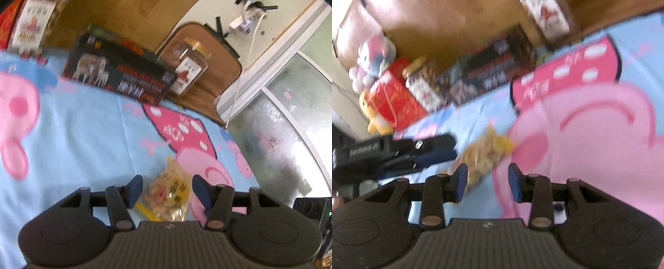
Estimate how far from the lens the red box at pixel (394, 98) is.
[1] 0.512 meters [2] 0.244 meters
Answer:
[1] 0.512 meters
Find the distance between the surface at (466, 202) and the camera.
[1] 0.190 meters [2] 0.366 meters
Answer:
[1] 0.190 meters
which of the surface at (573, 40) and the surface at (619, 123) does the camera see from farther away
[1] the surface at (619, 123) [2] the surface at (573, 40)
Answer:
[2] the surface at (573, 40)
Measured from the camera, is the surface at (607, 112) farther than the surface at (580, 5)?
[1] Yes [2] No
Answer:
[2] No
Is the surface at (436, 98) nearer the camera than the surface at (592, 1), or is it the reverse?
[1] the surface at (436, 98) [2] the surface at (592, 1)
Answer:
[2] the surface at (592, 1)
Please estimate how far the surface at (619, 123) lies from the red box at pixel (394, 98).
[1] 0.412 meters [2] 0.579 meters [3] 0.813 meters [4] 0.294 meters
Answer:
[2] 0.579 meters
